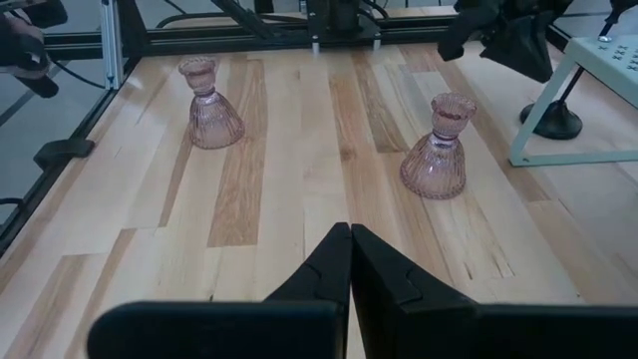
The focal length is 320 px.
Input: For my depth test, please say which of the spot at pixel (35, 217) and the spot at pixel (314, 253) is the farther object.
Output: the spot at pixel (35, 217)
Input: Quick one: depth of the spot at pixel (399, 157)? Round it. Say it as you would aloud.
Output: fifteen inches
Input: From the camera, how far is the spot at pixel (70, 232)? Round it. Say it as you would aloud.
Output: twelve inches
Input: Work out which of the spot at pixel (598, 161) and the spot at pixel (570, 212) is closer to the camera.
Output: the spot at pixel (570, 212)
